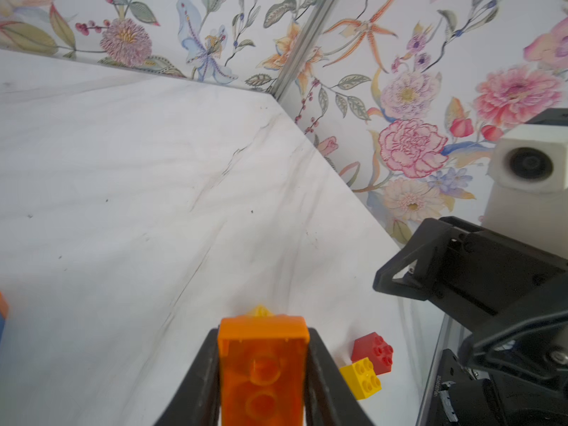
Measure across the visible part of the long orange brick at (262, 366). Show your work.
Actual span: about 2.8 cm
Opposite edges: (219, 366), (306, 366)
Span in the image = 306 - 219 = 87 px
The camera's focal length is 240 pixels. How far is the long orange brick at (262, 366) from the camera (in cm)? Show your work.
Depth = focal length * actual span / span in the image = 240 * 2.8 / 87 = 7.7 cm
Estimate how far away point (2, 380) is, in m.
0.170
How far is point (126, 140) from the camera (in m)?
0.358
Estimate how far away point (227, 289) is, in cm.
29.7
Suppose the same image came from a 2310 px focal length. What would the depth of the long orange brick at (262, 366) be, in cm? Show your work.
Depth = focal length * actual span / span in the image = 2310 * 2.8 / 87 = 74.3 cm
